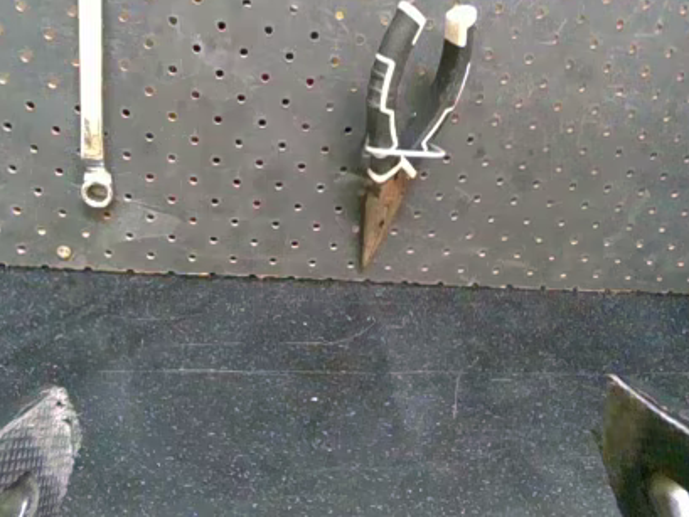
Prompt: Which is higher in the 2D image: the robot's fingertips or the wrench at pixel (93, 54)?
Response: The wrench at pixel (93, 54)

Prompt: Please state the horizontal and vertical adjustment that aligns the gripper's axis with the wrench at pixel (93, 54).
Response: Left by 14 centimetres; up by 2 centimetres

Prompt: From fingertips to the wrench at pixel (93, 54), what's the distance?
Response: 27 centimetres

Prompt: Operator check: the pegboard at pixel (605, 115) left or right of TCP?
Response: Right

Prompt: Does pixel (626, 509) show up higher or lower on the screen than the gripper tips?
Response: Lower

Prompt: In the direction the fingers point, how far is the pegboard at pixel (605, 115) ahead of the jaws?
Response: 28 centimetres

